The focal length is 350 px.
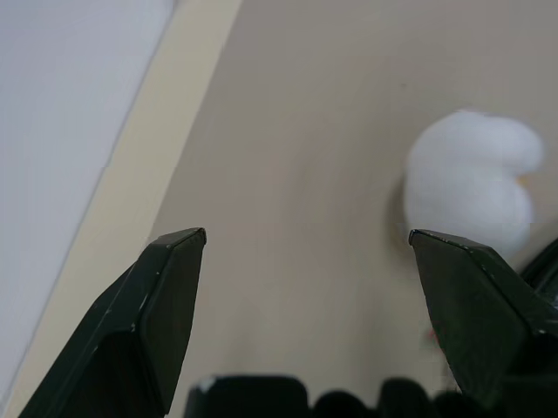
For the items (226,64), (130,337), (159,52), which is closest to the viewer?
(130,337)

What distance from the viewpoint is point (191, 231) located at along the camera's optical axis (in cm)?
9.6

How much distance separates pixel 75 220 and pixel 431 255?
0.440 metres

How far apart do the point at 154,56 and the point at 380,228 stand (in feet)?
1.510

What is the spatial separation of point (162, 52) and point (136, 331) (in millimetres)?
521

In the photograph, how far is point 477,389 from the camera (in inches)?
2.71

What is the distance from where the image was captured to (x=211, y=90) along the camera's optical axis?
1.188ft

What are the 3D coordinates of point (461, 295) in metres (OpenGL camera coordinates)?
(0.040, -0.019, -0.075)

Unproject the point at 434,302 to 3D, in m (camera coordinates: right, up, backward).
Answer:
(0.040, -0.024, -0.088)

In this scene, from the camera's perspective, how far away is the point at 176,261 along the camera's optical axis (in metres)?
0.074

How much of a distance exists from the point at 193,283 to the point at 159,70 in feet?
1.511

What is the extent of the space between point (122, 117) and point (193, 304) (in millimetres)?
443

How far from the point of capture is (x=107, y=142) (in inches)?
17.56

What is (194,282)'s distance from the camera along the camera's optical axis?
0.089 metres

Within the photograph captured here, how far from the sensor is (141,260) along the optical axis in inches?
2.83

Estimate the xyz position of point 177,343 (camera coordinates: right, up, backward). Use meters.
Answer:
(-0.021, -0.028, -0.072)

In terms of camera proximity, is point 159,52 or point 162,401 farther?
point 159,52

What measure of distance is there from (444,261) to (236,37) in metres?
0.359

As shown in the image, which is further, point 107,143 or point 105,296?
point 107,143

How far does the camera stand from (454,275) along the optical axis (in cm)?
7.9

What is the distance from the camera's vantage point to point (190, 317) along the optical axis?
83 mm

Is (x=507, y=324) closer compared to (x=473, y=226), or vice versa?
(x=507, y=324)

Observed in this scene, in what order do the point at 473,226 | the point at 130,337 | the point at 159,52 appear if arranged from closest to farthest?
the point at 130,337 → the point at 473,226 → the point at 159,52
